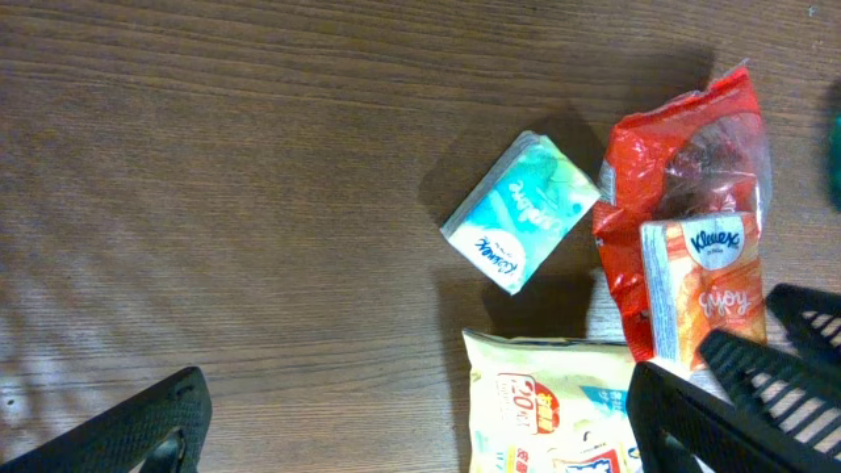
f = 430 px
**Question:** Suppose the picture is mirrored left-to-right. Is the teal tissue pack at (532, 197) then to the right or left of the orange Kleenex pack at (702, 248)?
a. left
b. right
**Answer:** b. right

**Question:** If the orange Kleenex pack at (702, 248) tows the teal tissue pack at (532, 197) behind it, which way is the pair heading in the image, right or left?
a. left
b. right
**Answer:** b. right

